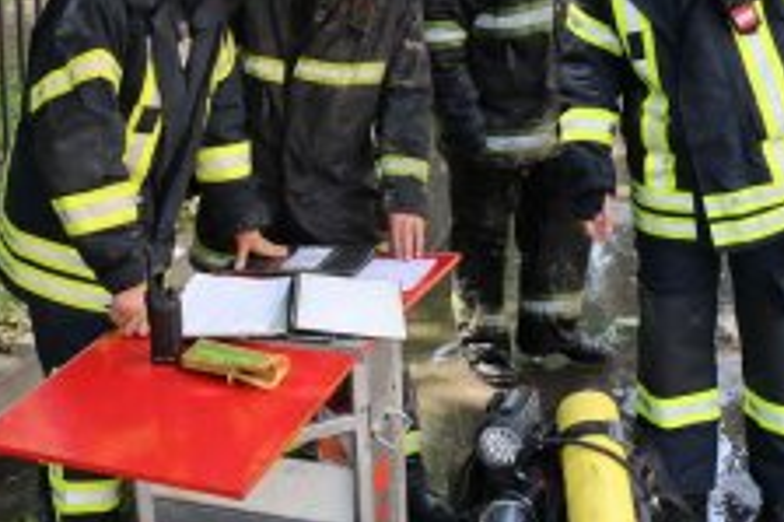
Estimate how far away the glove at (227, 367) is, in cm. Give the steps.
Opposite edges: (182, 350), (287, 374)
Real size ≈ 21.9 cm
Size in the image = sqrt((287 - 182)^2 + (374 - 350)^2) = 108 px
Focal length ≈ 1350 px
Depth = focal length * real size / size in the image = 1350 * 21.9 / 108 = 273.7 cm
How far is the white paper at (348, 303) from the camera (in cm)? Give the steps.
Opposite edges: (292, 303), (404, 313)
Real size ≈ 24.9 cm
Size in the image = sqrt((404 - 292)^2 + (313 - 303)^2) = 112 px
Depth = focal length * real size / size in the image = 1350 * 24.9 / 112 = 300.1 cm
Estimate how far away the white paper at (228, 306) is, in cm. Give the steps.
Opposite edges: (179, 305), (289, 305)
Real size ≈ 24.7 cm
Size in the image = 289 - 179 = 110 px
Depth = focal length * real size / size in the image = 1350 * 24.7 / 110 = 303.1 cm
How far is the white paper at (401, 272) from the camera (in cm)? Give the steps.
Opposite edges: (356, 275), (428, 274)
Real size ≈ 17.8 cm
Size in the image = sqrt((428 - 356)^2 + (275 - 274)^2) = 72 px
Depth = focal length * real size / size in the image = 1350 * 17.8 / 72 = 333.8 cm
